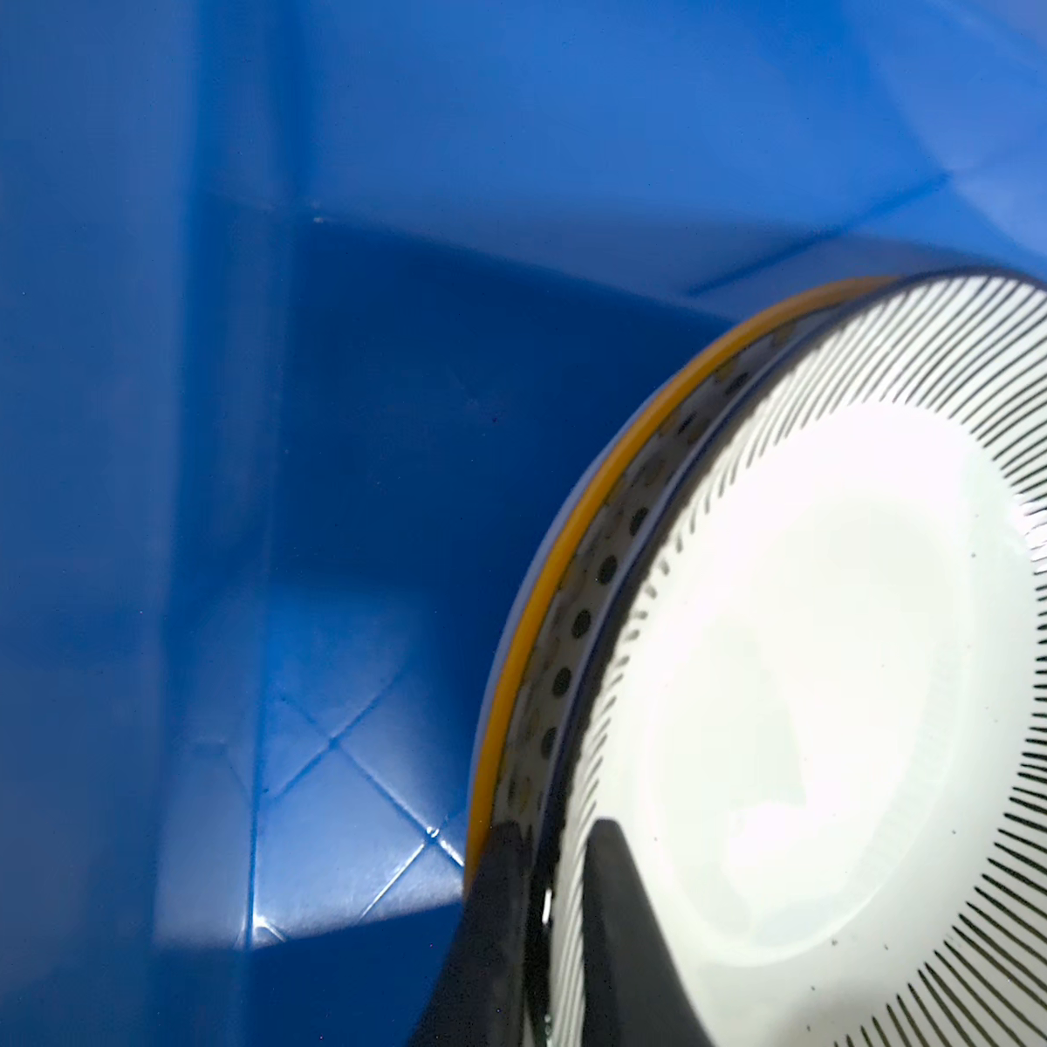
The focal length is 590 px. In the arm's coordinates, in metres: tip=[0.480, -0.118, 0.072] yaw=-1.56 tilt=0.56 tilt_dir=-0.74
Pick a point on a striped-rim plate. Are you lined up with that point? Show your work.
Striped-rim plate: pixel (858, 680)
Spot straight below the gripper: (460, 730)
Gap right in the image ≈ 0.100 m
Gap up in the image ≈ 0.008 m
Image right, in the arm's axes = (cos(yaw), sin(yaw)) = (cos(-1.56), sin(-1.56)) = (0.011, -1.000)
Image up, in the arm's axes = (-sin(yaw), cos(yaw)) = (1.000, 0.011)
Move = gap right * image right + gap up * image up = 0.100 * (0.011, -1.000) + 0.008 * (1.000, 0.011) = (0.009, -0.100) m
Target = tip + move = (0.480, -0.118) + (0.009, -0.100) = (0.489, -0.218) m
Length of the move = sqrt(0.009^2 + (-0.100)^2) = 0.100 m
Lined up (within 0.02 m)? 0.100 >= 0.02, so no
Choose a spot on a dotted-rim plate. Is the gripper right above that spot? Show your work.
Dotted-rim plate: pixel (580, 626)
Spot straight below the gripper: (460, 730)
Gap right in the image ≈ 0.002 m
Gap up in the image ≈ 0.037 m
Image right, in the arm's axes = (cos(yaw), sin(yaw)) = (cos(-1.56), sin(-1.56)) = (0.011, -1.000)
Image up, in the arm's axes = (-sin(yaw), cos(yaw)) = (1.000, 0.011)
Move = gap right * image right + gap up * image up = 0.002 * (0.011, -1.000) + 0.037 * (1.000, 0.011) = (0.037, -0.002) m
Target = tip + move = (0.480, -0.118) + (0.037, -0.002) = (0.517, -0.120) m
Length of the move = sqrt(0.037^2 + (-0.002)^2) = 0.037 m
Lined up (within 0.02 m)? 0.037 >= 0.02, so no
